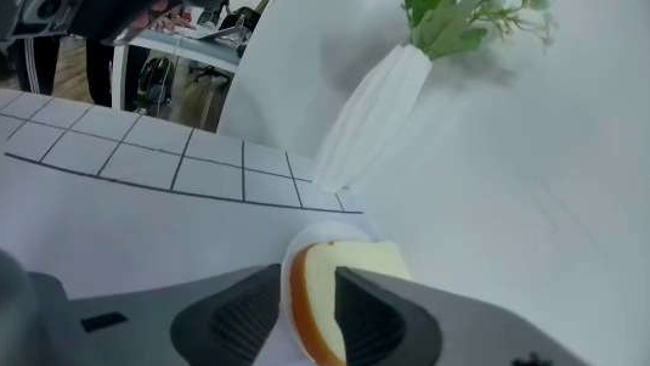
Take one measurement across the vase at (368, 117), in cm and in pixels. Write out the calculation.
True size ≈ 7.1 cm
Edges: (346, 101), (394, 135)
Size in pixels = √((394 - 346)² + (135 - 101)²) = 59 px
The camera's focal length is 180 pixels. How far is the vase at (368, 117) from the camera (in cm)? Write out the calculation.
Distance = focal length · true size / size in pixels = 180 · 7.1 / 59 = 21.7 cm
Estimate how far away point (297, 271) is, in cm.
13.7
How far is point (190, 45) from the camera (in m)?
0.62
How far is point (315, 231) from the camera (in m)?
0.18
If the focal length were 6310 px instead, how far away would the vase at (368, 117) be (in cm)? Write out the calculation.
Distance = focal length · true size / size in pixels = 6310 · 7.1 / 59 = 759.3 cm
